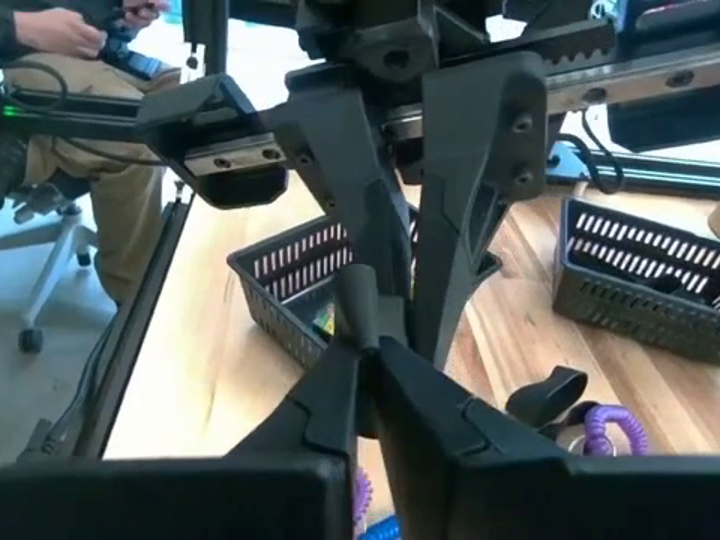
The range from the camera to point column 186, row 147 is 0.173 m.
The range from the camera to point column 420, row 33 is 0.137 m.
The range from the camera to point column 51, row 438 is 0.211 m.
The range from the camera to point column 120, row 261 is 1.117 m.
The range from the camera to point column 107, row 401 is 0.267 m.
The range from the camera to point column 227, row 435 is 0.265 m.
